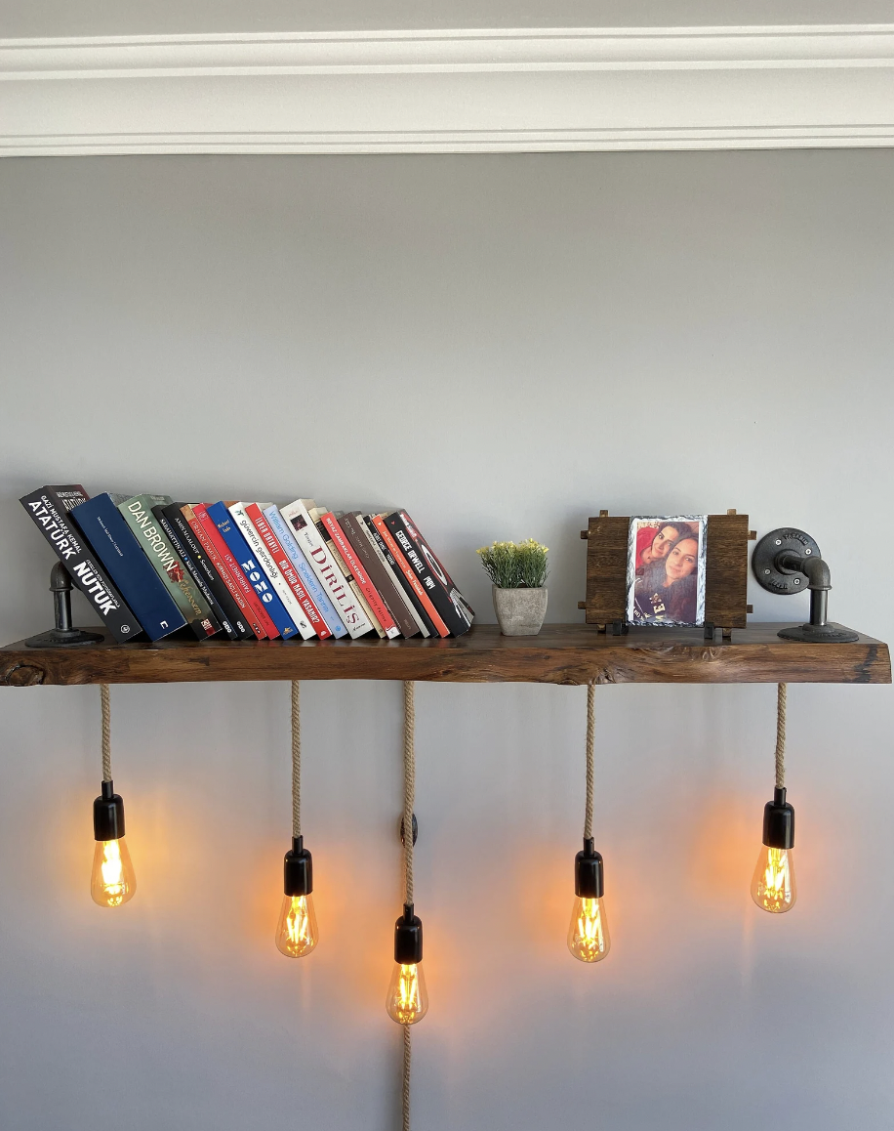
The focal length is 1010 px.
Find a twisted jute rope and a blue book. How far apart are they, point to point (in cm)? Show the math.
Twisted jute rope: at (295, 759), depth ≈ 143.2 cm
Blue book: at (128, 565), depth ≈ 134.3 cm
Difference across the image ≈ 34.7 cm
Depth difference = 143.2 - 134.3 = 8.9 cm
Distance = sqrt(difference across the image^2 + depth difference^2) = sqrt(34.7^2 + 8.9^2) = 35.8 cm
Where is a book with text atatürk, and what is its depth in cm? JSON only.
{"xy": [80, 557], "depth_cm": 134.1}
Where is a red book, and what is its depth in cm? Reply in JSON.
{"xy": [236, 572], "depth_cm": 135.7}
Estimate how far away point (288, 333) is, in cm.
146.3
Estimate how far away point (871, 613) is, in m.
1.47
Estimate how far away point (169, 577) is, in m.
1.36
